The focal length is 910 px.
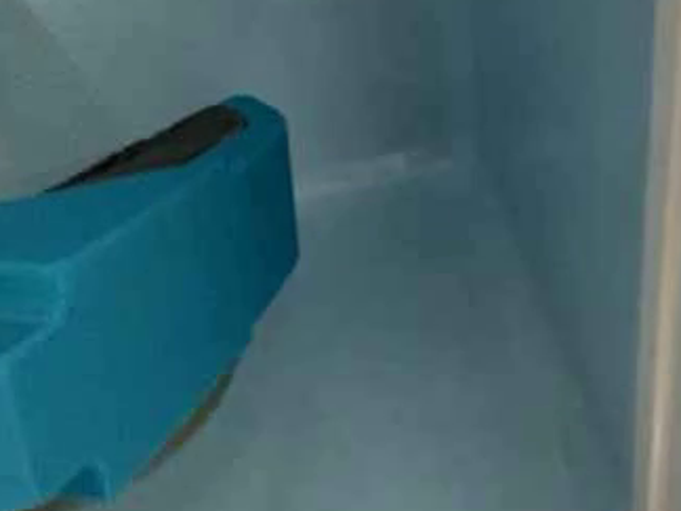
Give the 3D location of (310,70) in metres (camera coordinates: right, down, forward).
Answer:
(-0.007, -0.047, 0.237)

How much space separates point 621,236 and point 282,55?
12.3cm

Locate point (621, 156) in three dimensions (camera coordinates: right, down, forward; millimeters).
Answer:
(41, -15, 131)

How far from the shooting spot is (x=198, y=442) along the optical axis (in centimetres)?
18.9

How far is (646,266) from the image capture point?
5.00 inches

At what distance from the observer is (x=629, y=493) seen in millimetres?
150

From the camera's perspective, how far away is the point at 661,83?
11.3cm

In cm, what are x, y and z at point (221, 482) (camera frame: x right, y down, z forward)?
(-2.3, 4.4, 18.0)

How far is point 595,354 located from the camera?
0.16 meters

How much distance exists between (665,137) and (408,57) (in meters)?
0.13

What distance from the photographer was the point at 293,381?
0.651ft

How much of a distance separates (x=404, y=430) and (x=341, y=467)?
1.5 cm

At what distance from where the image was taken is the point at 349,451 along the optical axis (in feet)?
0.59

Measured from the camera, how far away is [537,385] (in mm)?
180

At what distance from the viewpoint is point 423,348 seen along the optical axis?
198 mm
